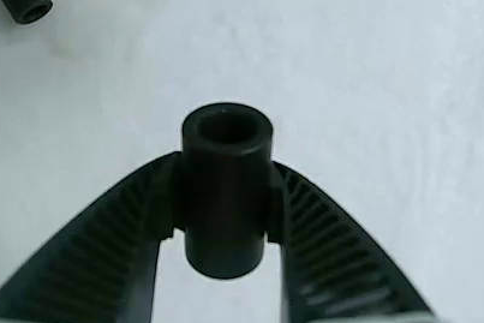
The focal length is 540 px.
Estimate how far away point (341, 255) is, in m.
0.101
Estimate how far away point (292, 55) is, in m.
0.260
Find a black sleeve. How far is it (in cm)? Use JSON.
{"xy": [226, 189], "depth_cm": 12.3}
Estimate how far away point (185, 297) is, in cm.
23.6
